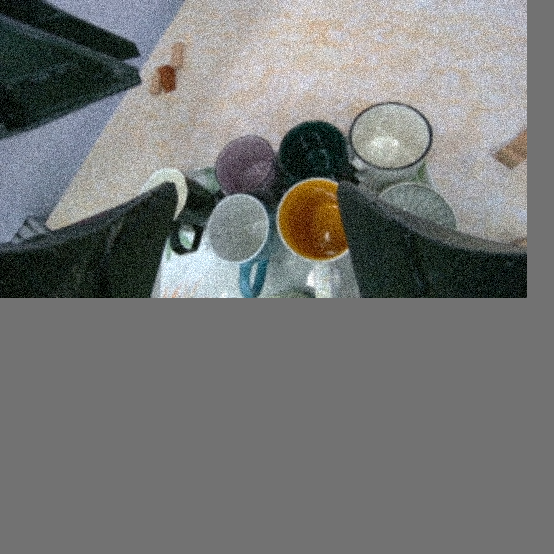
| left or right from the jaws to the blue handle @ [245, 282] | left |
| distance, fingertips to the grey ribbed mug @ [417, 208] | 26.2 centimetres |
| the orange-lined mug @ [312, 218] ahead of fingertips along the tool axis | 6.2 centimetres |
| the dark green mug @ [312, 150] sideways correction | right by 8.1 centimetres |
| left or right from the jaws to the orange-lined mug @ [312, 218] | right |
